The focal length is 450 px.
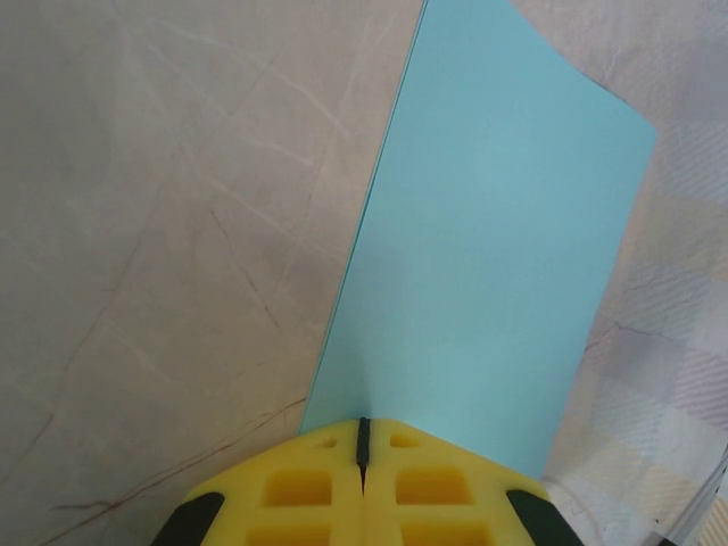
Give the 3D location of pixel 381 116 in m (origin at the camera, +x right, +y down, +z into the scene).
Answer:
(0.004, -0.023, 0.065)

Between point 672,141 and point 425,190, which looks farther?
point 672,141

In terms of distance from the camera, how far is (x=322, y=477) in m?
0.07

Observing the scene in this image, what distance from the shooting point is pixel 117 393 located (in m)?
0.05

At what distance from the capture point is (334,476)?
0.07m

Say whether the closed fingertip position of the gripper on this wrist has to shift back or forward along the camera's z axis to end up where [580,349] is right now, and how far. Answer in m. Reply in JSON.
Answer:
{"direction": "forward", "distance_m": 0.039}

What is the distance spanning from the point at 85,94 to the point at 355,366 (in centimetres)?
5.5

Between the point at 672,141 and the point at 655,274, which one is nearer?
the point at 672,141

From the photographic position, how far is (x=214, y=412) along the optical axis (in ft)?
0.21

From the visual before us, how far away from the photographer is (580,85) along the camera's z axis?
91mm

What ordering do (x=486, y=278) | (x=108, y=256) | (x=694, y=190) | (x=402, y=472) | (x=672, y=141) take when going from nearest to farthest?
(x=108, y=256) < (x=402, y=472) < (x=486, y=278) < (x=672, y=141) < (x=694, y=190)

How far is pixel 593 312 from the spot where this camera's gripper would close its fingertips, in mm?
80

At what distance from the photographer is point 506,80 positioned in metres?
0.08

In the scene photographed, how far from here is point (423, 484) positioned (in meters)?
0.07

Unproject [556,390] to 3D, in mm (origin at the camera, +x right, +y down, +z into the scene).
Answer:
(59, 34, 131)

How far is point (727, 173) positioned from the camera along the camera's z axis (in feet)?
0.54

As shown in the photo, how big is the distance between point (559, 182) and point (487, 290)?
0.03 m

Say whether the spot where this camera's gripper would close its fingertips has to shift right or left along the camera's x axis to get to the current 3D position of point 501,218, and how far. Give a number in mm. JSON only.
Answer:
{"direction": "right", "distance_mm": 28}

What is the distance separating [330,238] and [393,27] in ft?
0.10

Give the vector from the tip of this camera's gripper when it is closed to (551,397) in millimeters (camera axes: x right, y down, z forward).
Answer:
(56, 1, 37)

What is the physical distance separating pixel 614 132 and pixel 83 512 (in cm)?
12.5

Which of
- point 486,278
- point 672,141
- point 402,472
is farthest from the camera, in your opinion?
point 672,141

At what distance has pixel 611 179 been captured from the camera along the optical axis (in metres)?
0.11

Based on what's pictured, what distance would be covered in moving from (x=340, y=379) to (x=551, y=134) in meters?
0.06

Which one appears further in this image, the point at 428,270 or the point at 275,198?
the point at 428,270

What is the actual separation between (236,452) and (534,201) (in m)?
0.07

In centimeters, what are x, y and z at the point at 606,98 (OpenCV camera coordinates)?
(5.5, -3.9, 9.8)
